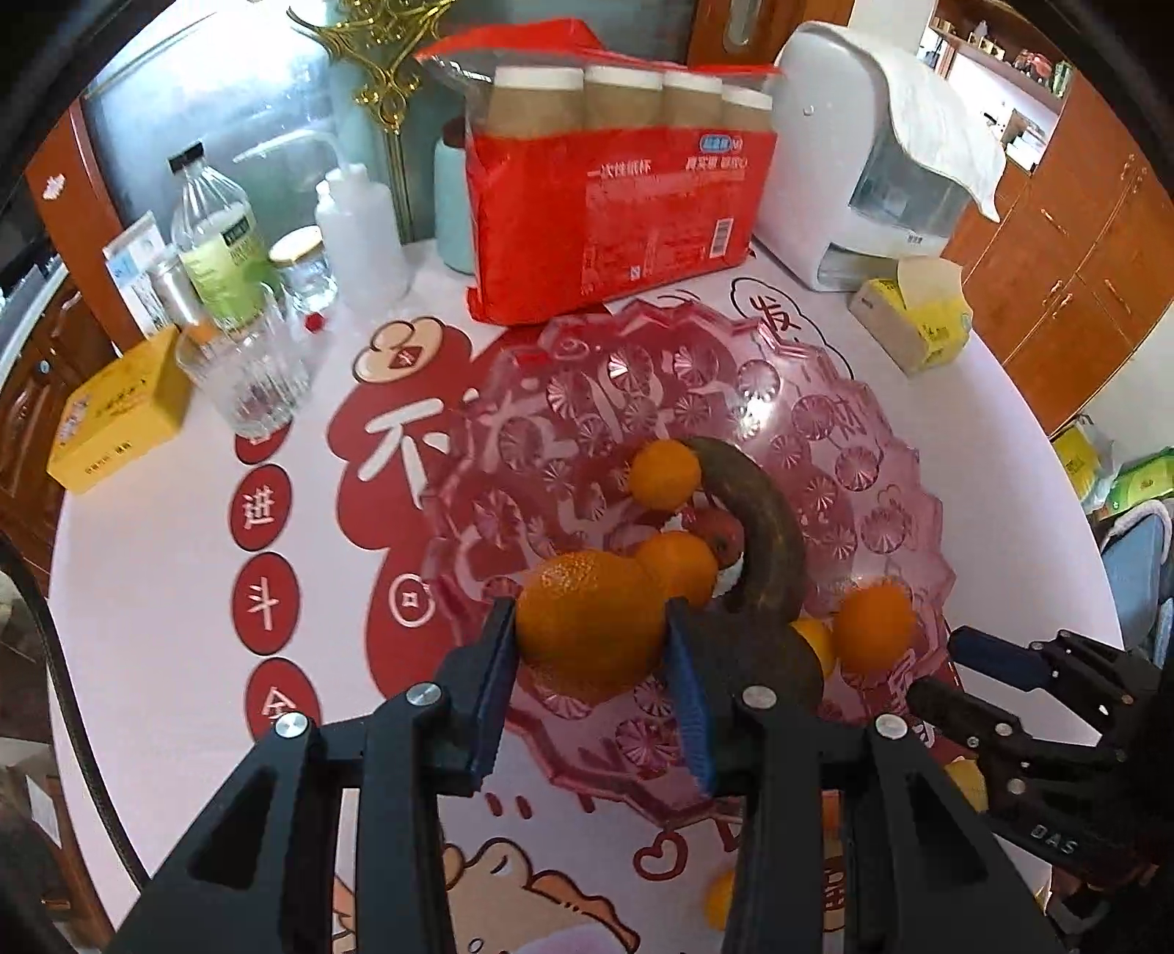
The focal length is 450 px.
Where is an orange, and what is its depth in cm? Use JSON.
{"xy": [666, 472], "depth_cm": 23.4}
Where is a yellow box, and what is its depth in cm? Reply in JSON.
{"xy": [919, 316], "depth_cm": 33.1}
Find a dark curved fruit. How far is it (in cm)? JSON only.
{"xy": [772, 581], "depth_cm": 21.8}
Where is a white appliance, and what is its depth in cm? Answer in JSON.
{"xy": [850, 203], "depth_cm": 29.0}
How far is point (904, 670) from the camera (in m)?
0.170
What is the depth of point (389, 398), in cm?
29.1
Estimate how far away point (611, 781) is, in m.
0.139
